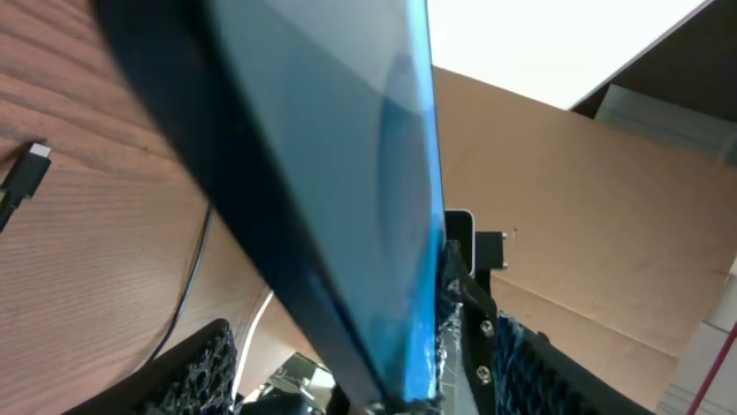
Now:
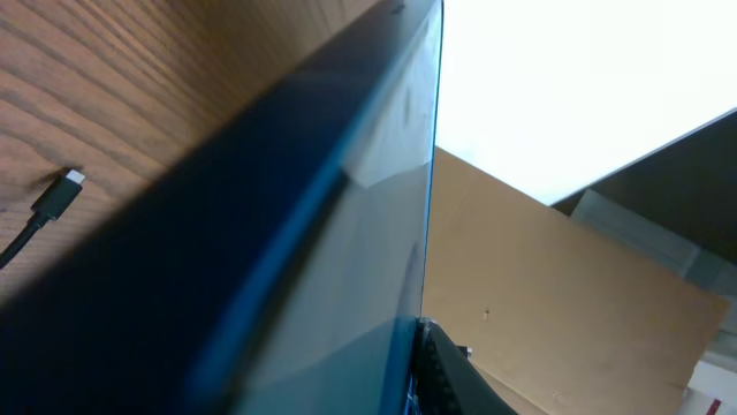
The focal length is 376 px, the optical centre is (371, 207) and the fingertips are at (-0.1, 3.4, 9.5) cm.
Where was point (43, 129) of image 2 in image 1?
out of view
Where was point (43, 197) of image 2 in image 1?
[10, 177]
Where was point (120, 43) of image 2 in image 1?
out of view
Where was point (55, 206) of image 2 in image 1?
[26, 185]
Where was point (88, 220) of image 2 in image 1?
[72, 195]
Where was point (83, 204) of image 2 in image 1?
[60, 180]
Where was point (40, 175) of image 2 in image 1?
[2, 154]
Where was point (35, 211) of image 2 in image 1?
[5, 192]
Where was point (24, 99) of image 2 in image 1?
out of view
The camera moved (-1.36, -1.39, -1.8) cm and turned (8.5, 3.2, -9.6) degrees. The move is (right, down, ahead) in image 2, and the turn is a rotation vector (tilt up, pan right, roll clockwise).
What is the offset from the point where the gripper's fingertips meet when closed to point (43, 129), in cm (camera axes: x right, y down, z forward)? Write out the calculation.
Same point in image 1: out of view, so can't triangulate
Depth ~ 18.2 cm
Right of the camera ~ -16.2 cm
Down from the camera ~ -3.8 cm
Offset = (right, down, depth) - fingertips = (-16.2, -3.8, 18.2) - (-0.1, 3.4, 9.5) = (-16.1, -7.2, 8.7) cm
If I closed now, would that point be between the fingertips? no
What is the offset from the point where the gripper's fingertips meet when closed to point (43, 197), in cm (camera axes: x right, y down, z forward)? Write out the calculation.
Same point in image 1: (10, 177)
Lens distortion: small
With the camera's turn undone = (10, 177) rotated by (-8.5, -3.2, 9.6) degrees = (-21, 168)
Parallax in x = -21 - 43 = -64 px
Pixels from centre = -21 - 371 = -392 px
Depth = (focal length * move right - pixels from centre * move ahead) / parallax = (376 * (-1.36) - (-392) * (-1.8)) / (-64) = (-511.36 - 705.6) / (-64) = -1216.96 / (-64) = 19.0 cm
Right of the camera ~ -16.9 cm
Down from the camera ~ -0.5 cm
Offset = (right, down, depth) - fingertips = (-16.9, -0.5, 19.0) - (-0.1, 3.4, 9.5) = (-16.8, -3.9, 9.5) cm
If I closed now, would that point be between the fingertips? no
